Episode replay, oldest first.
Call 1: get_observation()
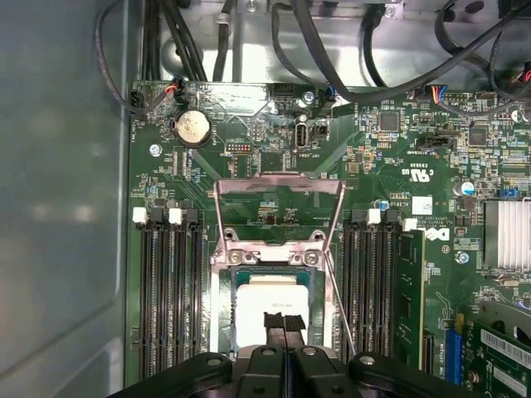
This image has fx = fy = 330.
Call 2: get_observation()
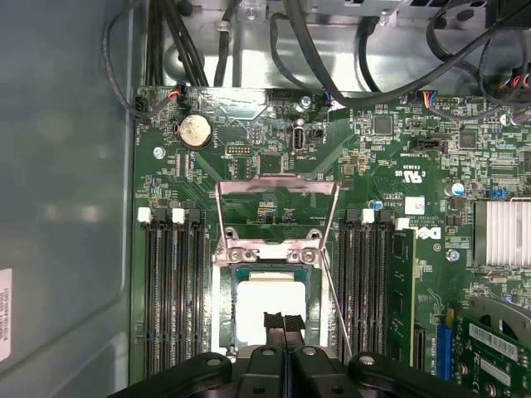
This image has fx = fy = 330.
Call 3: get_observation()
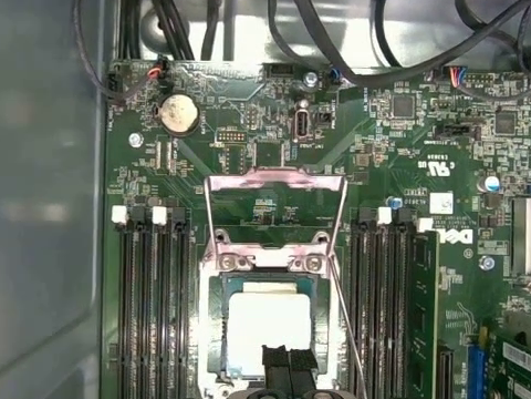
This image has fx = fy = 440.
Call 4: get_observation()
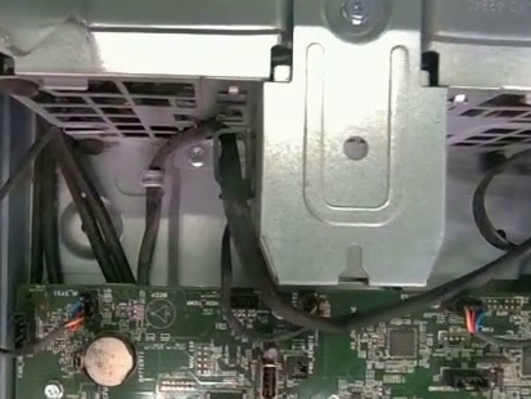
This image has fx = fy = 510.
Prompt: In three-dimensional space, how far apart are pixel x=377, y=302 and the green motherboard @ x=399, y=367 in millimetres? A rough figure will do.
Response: 30mm

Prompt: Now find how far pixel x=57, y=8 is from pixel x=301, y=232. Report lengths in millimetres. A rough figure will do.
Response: 85mm

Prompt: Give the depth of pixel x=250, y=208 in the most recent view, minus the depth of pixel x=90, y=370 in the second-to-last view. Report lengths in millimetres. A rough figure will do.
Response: -89mm

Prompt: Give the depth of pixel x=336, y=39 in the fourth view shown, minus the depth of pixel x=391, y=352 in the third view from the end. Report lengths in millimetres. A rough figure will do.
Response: -69mm

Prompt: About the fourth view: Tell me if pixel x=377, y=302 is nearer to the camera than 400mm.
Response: Yep

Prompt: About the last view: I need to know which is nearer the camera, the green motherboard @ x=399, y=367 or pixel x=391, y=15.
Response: Pixel x=391, y=15

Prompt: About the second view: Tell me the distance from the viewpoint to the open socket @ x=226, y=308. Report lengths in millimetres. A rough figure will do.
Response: 213mm

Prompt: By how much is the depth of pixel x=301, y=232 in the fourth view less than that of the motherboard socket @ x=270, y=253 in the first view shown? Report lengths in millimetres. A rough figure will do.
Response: 69mm

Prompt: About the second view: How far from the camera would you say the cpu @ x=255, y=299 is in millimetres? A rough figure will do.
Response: 208mm

